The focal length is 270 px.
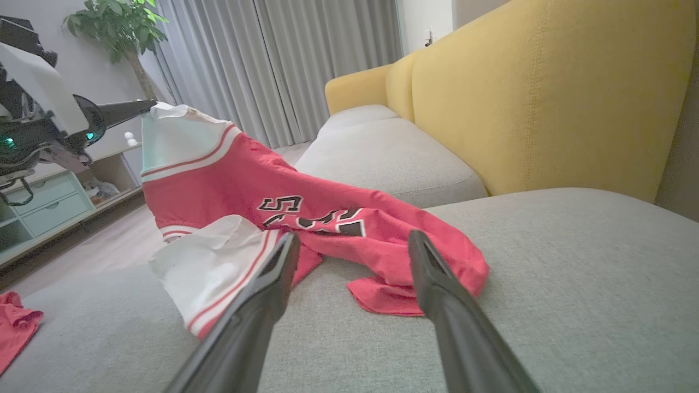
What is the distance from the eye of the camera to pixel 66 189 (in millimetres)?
1738

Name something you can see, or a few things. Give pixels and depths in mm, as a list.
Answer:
- yellow backrest (546, 99): 450 mm
- plant (114, 27): 2296 mm
- garment (327, 202): 322 mm

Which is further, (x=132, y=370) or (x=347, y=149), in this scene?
(x=347, y=149)

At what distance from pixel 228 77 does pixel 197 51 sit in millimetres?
438

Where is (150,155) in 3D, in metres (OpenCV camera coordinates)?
(-0.233, -0.074, 0.310)

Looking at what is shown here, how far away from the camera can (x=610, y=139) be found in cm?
45.9

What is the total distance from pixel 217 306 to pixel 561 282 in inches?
12.27

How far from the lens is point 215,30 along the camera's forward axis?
3.035m

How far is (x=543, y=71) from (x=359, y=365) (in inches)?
20.89

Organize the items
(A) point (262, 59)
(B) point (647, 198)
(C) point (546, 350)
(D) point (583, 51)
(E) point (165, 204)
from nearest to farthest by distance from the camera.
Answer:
(C) point (546, 350), (E) point (165, 204), (D) point (583, 51), (B) point (647, 198), (A) point (262, 59)

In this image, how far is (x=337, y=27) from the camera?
3.000 m

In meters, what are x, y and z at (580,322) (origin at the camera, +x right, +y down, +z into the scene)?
(0.171, 0.077, 0.195)

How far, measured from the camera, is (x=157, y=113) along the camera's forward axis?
0.315 metres

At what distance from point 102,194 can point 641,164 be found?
306.7 cm

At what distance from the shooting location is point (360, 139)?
1056mm

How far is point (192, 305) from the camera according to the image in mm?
259

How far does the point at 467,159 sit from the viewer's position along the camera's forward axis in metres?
0.732

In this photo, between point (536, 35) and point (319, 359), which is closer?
point (319, 359)
